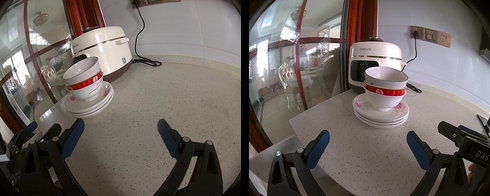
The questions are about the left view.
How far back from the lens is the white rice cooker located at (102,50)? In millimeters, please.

292 millimeters or so.

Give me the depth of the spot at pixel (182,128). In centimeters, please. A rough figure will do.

The spot at pixel (182,128) sits about 15 centimeters away.

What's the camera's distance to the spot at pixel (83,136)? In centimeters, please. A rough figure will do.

That's 20 centimeters.

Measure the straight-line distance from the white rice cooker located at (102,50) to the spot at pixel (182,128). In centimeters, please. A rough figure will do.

~32 centimeters

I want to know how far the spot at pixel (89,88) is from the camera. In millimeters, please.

Maybe 208 millimeters.

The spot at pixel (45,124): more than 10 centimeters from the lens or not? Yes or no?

Yes.

